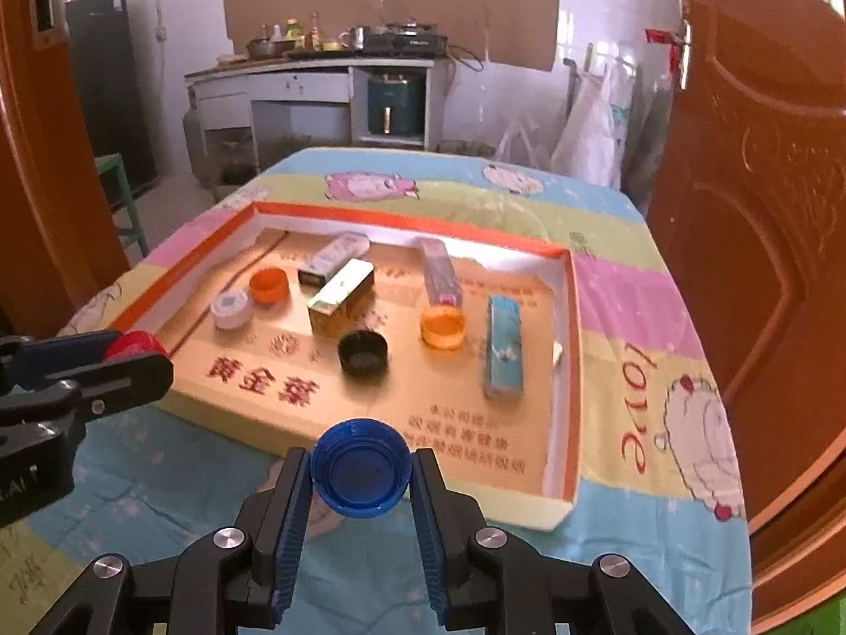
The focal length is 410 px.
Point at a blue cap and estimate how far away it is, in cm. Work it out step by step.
Position in the image: (362, 463)
Edges: (360, 418), (360, 517)
Span in the image = 517 − 418 = 99 px
Real span ≈ 3.0 cm
Distance from the camera = focal length × real span / span in the image = 410 × 3.0 / 99 = 12.4 cm
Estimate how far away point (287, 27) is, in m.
1.658
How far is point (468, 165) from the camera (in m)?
0.537
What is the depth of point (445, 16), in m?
1.448
